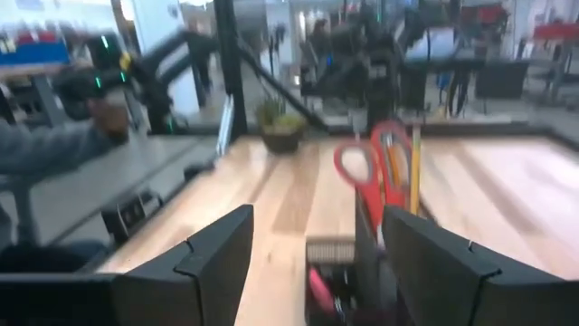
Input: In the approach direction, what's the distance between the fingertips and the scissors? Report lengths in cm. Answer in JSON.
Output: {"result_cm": 15.8}
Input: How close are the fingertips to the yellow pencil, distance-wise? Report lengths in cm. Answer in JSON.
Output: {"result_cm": 18.2}
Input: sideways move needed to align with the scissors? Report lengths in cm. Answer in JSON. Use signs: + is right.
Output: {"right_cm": 7.7}
